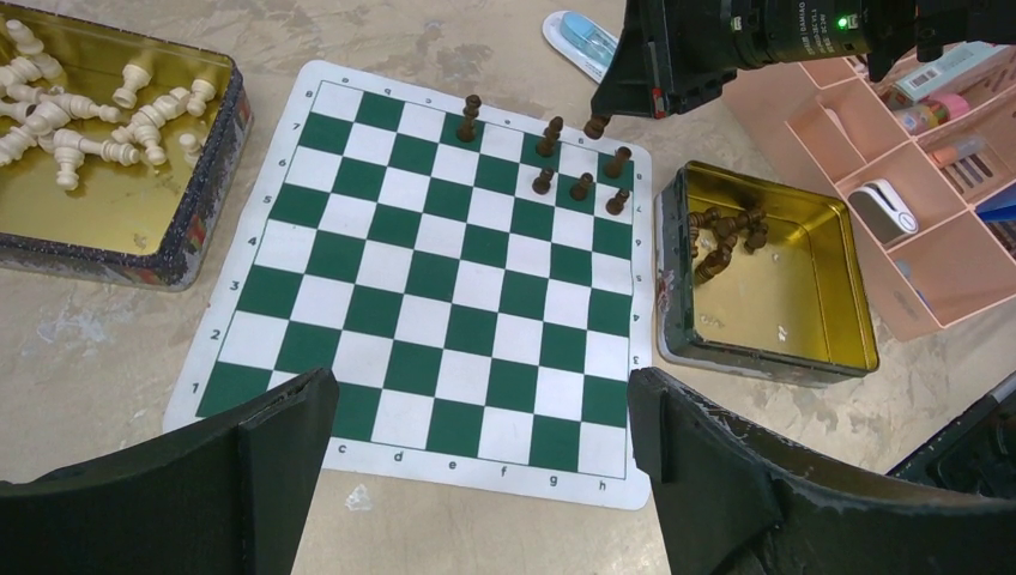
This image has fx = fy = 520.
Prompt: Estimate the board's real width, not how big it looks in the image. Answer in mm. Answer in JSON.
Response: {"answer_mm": 334}

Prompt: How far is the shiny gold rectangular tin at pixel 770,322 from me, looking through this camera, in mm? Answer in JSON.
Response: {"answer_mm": 465}

